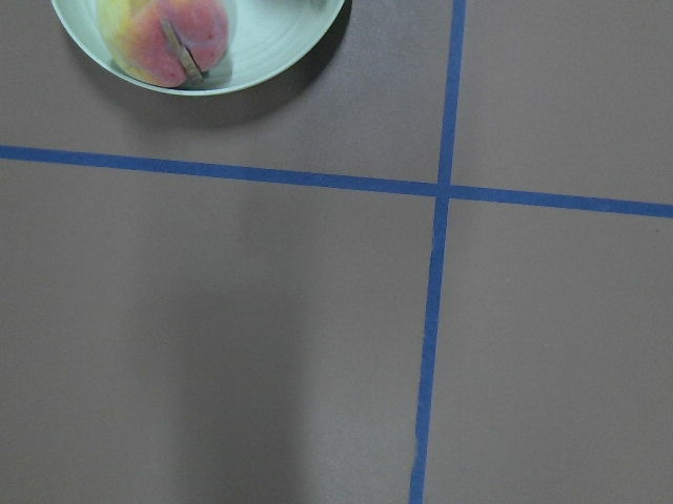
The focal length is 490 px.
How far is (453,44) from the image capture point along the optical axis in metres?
0.374

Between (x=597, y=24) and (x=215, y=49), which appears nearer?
(x=215, y=49)

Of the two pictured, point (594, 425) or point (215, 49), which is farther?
point (594, 425)

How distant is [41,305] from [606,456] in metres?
0.436

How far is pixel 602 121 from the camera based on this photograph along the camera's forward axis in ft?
1.221

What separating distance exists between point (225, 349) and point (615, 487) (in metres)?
0.308

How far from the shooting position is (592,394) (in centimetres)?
36.2

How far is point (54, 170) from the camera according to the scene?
1.205ft

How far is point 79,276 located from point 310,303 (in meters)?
0.175

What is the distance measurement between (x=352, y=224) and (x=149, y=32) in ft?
0.609

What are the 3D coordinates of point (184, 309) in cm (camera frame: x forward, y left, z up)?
(36.3, 11.4, -4.4)

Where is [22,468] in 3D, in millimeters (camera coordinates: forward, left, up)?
(355, 232, -162)

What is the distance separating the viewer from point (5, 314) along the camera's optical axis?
361 mm

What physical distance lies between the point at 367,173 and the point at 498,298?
0.137 metres

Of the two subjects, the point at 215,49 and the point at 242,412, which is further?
the point at 242,412

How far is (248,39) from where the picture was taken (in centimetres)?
36.7

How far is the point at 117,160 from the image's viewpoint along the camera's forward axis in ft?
1.206

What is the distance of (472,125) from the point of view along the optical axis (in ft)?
1.218

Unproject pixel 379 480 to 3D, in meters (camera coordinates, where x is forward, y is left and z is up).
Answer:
(0.357, -0.031, -0.170)

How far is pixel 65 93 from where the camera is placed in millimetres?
370

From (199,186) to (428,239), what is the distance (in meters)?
0.178
